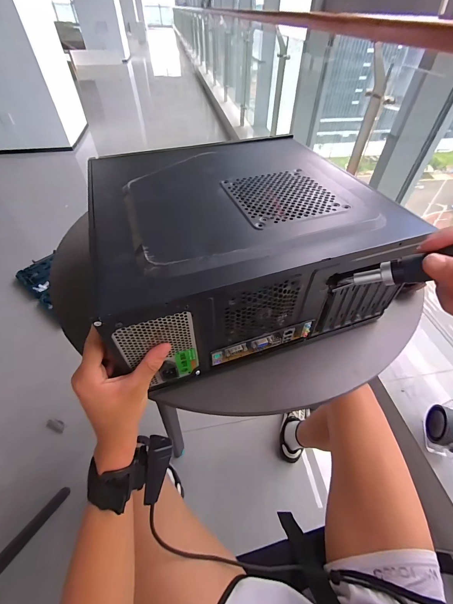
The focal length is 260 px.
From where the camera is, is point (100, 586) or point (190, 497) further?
point (190, 497)

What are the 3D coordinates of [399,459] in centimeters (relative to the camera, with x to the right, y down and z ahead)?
(31.9, 28.8, 48.7)

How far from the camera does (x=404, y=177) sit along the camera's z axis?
118.9 centimetres

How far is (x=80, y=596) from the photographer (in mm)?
282

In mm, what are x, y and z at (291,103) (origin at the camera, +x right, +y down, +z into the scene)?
(459, -1411, 1797)

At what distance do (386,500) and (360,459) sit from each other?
0.063 m

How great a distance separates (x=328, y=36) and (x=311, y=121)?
1.527ft

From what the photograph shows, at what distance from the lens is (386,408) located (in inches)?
36.67

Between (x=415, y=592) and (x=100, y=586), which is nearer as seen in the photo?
(x=100, y=586)

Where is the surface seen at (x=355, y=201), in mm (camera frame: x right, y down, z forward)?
(176, -137, 350)

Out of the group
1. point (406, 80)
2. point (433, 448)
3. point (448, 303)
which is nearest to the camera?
point (448, 303)

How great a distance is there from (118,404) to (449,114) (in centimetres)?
147.3

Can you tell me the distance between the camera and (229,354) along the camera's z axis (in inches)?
14.10

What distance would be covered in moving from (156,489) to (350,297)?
1.169 ft

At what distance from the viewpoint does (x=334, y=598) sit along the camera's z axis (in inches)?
15.97

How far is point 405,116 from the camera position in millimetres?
1056

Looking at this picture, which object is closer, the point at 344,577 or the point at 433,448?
the point at 344,577

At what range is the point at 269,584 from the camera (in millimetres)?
414

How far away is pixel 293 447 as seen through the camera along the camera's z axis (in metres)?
0.902

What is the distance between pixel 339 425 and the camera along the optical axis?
53.9 cm

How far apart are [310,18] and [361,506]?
2.238 meters

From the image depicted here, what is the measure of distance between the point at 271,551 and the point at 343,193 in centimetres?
61.4

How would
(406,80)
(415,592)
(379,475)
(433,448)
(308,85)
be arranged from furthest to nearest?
1. (308,85)
2. (406,80)
3. (433,448)
4. (379,475)
5. (415,592)
